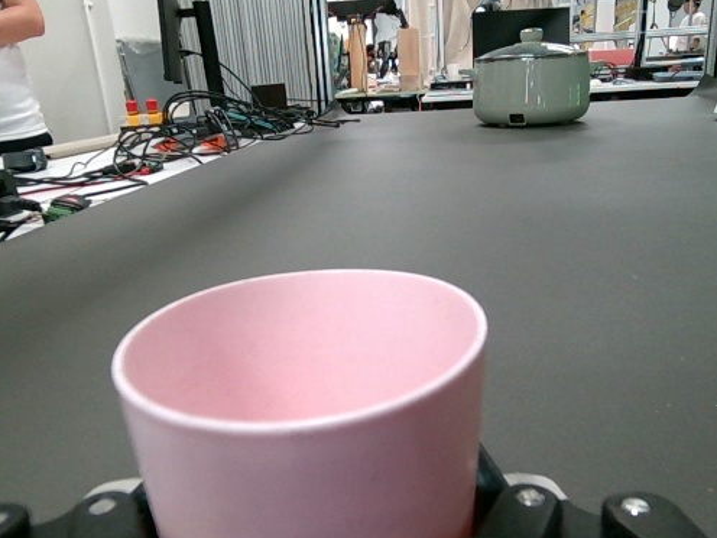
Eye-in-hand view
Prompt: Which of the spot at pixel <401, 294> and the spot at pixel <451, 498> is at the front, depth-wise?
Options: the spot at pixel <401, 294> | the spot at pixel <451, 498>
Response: the spot at pixel <451, 498>

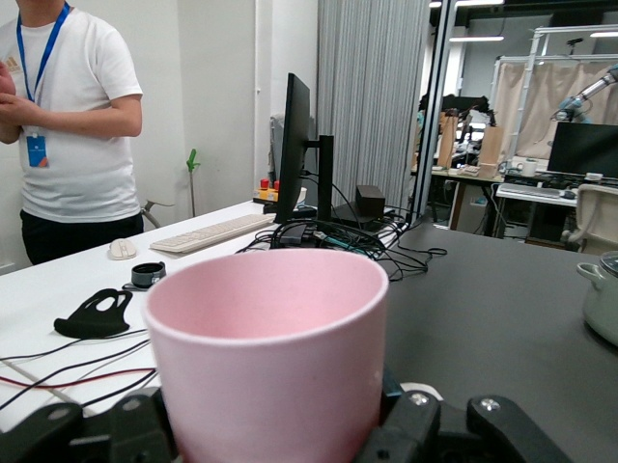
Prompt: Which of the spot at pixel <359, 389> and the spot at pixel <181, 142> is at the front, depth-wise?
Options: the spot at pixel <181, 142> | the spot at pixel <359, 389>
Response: the spot at pixel <359, 389>

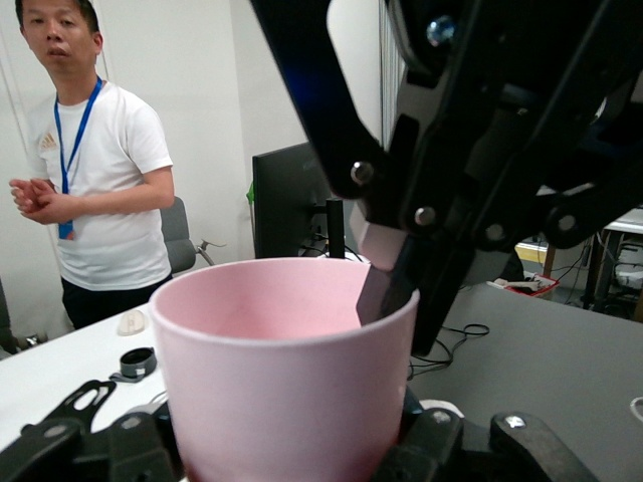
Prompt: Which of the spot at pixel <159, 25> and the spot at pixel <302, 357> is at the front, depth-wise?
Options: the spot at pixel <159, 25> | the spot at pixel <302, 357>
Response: the spot at pixel <302, 357>

